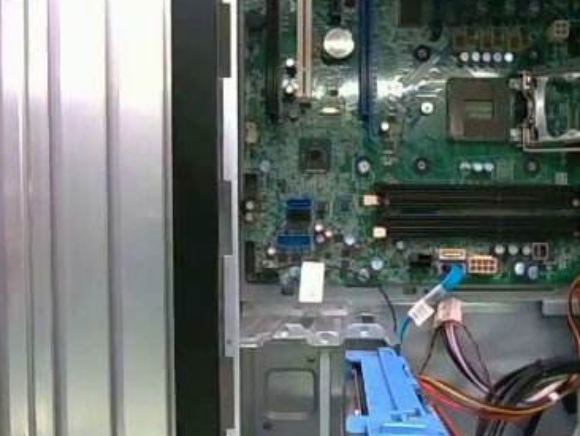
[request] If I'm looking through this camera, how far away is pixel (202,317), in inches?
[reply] 10.6 in.
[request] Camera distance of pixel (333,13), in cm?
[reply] 42.4 cm.
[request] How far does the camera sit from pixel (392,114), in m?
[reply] 0.424 m.
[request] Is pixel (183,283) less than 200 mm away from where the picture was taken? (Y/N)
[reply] N.
